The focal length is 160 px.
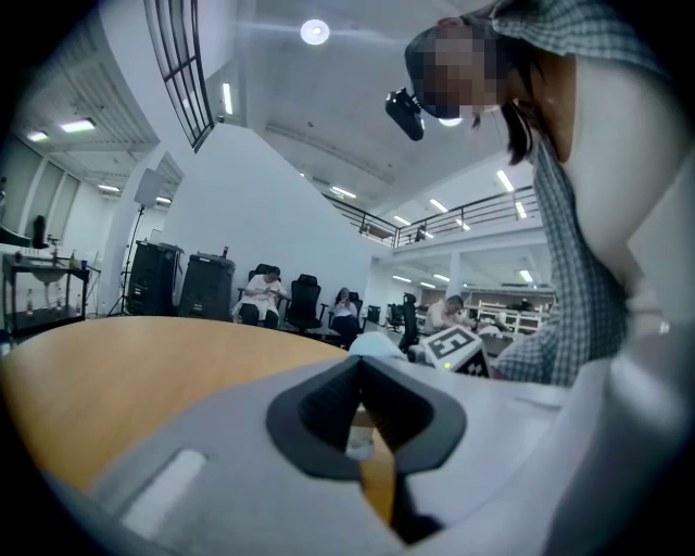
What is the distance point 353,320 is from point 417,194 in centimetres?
459.6

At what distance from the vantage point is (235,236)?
208.0cm

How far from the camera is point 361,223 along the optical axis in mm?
4944

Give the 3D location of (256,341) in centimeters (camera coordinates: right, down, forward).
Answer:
(-35.2, 24.2, 53.5)

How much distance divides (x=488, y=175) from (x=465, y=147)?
1459mm

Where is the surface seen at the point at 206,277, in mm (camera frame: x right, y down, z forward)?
(-1619, 11, 1482)

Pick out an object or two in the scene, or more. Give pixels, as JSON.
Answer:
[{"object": "fan", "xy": [368, 345]}]

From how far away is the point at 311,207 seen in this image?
267.1 centimetres

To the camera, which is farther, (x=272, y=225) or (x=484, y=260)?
(x=484, y=260)

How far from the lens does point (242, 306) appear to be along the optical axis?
175.2 cm

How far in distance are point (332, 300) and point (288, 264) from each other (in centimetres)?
96.1

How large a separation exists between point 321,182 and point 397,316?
19.145ft

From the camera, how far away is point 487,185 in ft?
12.546

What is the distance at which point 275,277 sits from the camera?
2100mm

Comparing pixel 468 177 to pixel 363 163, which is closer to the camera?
pixel 468 177

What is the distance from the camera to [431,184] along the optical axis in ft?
13.231

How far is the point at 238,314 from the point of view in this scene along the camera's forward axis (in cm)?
173.0

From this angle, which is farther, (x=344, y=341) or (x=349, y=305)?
(x=349, y=305)
